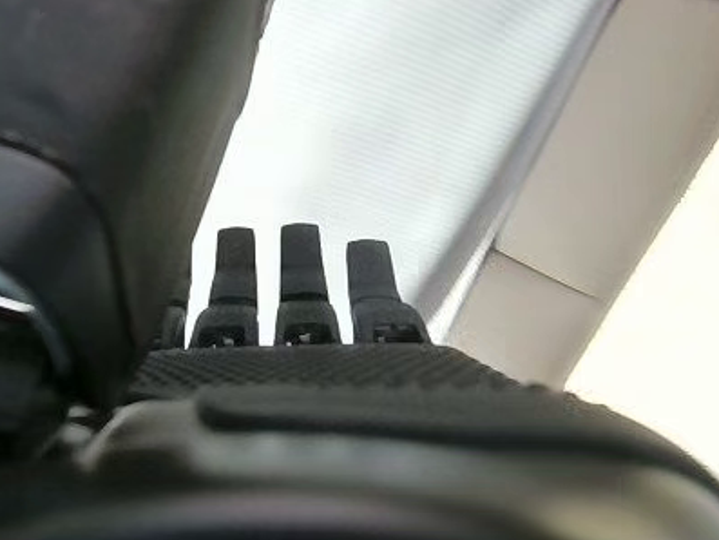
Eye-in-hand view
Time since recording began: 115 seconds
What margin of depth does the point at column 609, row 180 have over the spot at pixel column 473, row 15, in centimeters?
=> 9.7 cm
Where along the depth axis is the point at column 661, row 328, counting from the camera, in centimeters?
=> 64.3 cm
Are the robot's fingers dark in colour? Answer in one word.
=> Yes
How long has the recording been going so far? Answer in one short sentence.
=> The recording has been going for 115 seconds.
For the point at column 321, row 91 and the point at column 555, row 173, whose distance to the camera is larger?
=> The point at column 555, row 173
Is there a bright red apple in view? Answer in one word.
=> No
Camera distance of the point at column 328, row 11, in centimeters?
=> 27.5 cm
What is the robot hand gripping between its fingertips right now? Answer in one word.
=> Nothing
